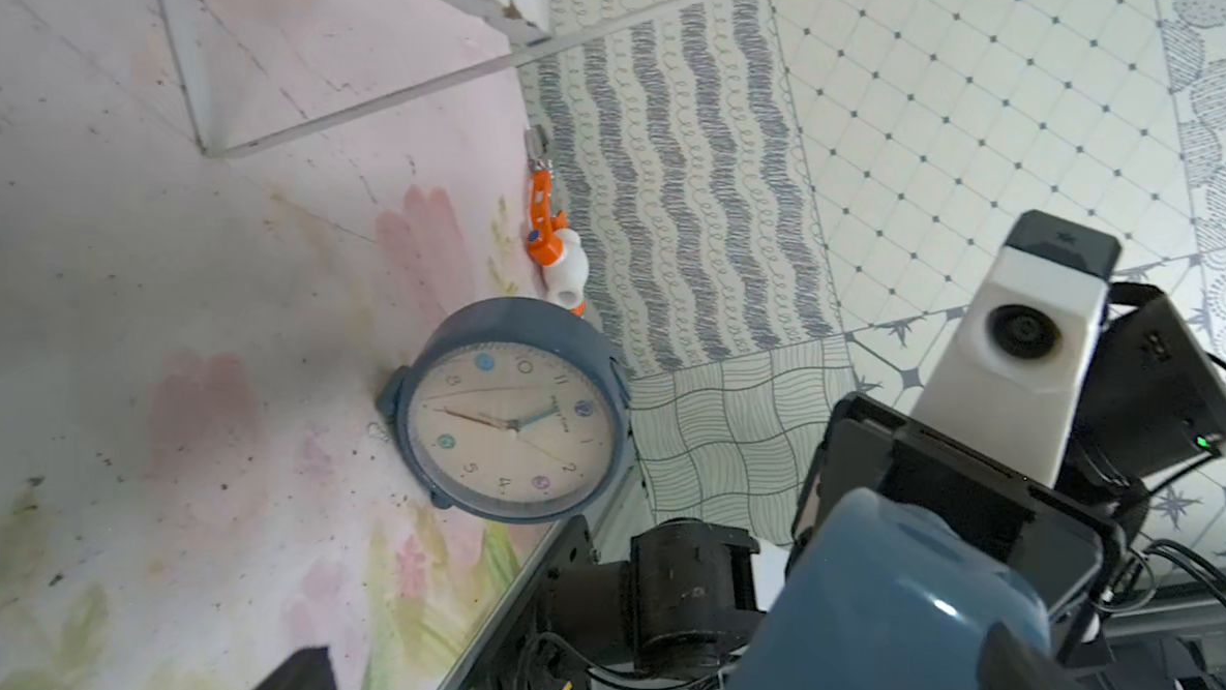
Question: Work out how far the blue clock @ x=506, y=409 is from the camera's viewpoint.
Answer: Approx. 14.9 inches

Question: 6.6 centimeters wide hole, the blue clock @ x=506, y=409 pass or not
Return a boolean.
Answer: False

